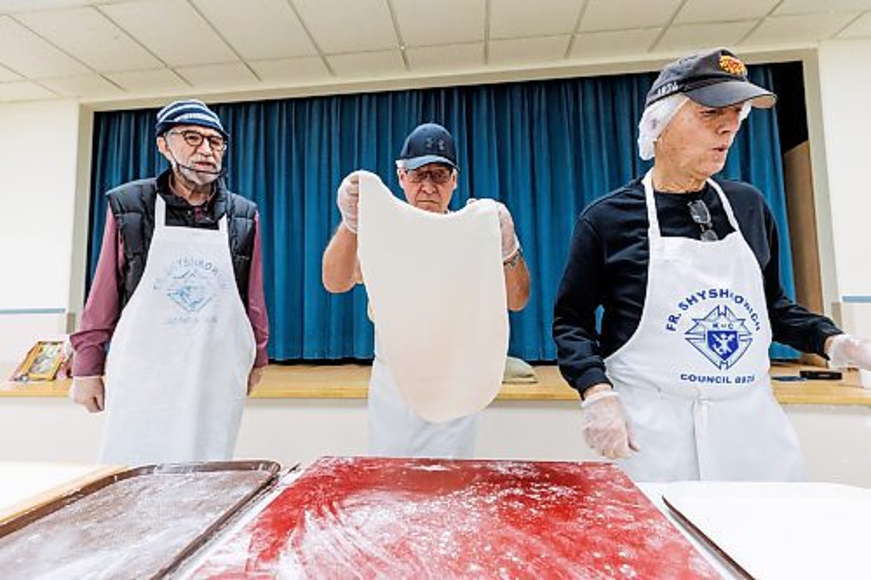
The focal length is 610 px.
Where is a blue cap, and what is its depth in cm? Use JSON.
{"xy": [187, 117], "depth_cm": 186.8}
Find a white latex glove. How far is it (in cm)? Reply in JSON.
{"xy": [607, 425], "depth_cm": 135.8}
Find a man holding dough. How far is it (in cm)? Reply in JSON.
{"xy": [344, 274], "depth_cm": 167.4}
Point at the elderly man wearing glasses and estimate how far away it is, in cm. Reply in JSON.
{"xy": [175, 303], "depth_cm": 187.7}
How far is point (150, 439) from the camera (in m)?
1.809
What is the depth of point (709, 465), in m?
1.415
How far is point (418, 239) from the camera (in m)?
1.300
